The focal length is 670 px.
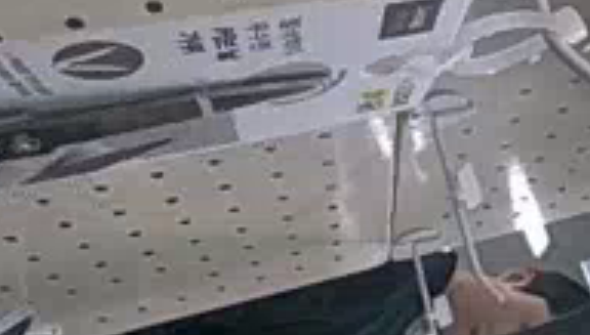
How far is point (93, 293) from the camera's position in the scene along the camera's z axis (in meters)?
0.454

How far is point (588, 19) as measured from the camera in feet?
0.992

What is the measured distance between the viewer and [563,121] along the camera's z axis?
384 mm

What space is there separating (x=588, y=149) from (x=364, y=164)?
0.159 m

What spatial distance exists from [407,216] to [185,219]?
15.2 cm

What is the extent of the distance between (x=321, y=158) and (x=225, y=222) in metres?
0.078

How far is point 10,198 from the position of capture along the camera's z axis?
0.333 metres

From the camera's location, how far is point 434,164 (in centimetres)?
39.9

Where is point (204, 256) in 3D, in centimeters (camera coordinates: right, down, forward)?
(-5.8, 5.6, 44.5)

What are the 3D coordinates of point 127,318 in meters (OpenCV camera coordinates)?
(-0.119, 0.107, 0.503)

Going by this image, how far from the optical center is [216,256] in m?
0.446

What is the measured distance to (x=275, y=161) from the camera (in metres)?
0.355

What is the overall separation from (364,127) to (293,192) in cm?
6.9

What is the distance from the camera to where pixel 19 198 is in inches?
13.19

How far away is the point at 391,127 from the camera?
0.351m

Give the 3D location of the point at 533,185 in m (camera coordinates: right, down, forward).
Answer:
(0.165, 0.012, 0.455)

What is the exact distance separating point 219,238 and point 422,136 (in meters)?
0.143
